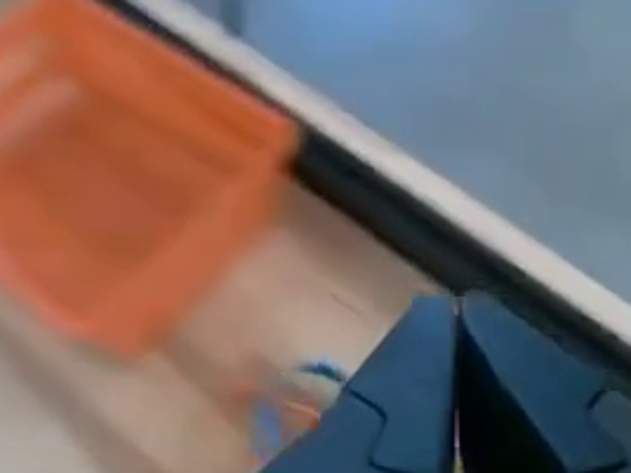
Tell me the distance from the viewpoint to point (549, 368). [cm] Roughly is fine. 8 centimeters
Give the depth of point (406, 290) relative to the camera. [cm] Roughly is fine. 32 centimeters
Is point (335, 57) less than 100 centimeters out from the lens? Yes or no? No
